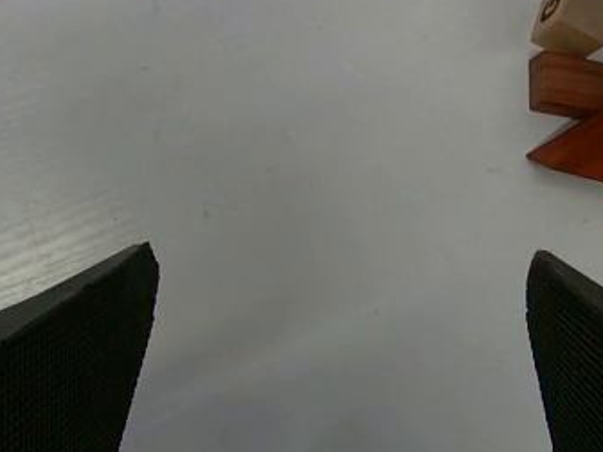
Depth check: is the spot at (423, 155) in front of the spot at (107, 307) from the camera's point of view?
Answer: No
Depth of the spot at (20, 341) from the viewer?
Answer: ~10.0 cm
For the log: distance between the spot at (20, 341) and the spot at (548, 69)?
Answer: ~31.3 cm
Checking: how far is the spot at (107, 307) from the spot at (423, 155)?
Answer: ~23.5 cm
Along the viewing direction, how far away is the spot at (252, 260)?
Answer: ~31.1 cm
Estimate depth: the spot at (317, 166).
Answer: ~32.4 cm
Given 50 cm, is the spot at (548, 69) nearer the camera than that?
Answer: Yes
